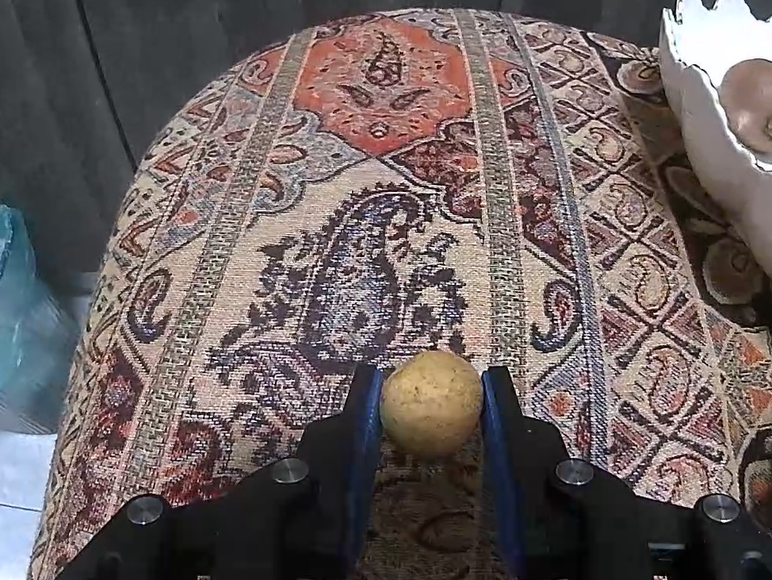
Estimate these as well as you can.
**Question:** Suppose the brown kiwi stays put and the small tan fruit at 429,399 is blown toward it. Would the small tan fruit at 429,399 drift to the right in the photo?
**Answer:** yes

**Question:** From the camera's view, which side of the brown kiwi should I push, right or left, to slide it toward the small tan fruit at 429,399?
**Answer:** right

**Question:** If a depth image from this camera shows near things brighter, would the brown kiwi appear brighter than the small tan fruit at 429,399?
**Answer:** no

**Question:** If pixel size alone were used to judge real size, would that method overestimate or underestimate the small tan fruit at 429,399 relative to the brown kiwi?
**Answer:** overestimate

